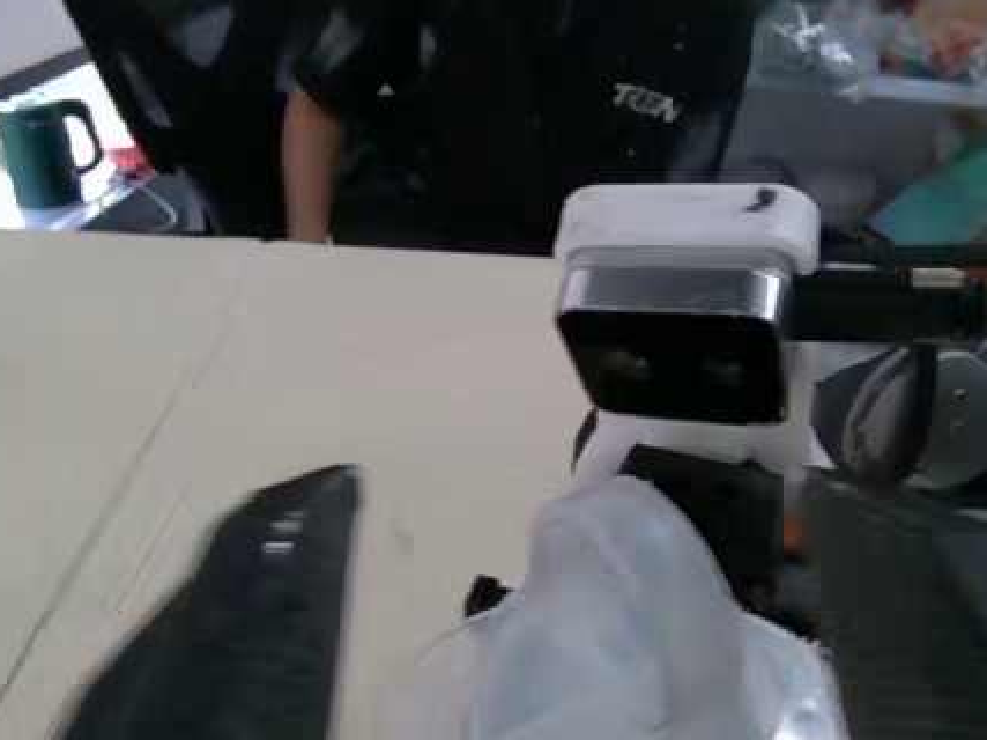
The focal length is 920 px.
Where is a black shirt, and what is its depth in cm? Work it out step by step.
Position in the image: (542, 77)
Edge pixels: (320, 33), (741, 95)
Span in pixels = sqrt((741 - 320)**2 + (95 - 33)**2) = 426 px
True span ~ 43.7 cm
Distance = focal length * true span / span in pixels = 920 * 43.7 / 426 = 94.4 cm
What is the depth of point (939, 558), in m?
0.077
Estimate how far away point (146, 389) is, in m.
0.524
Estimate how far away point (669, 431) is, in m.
0.207
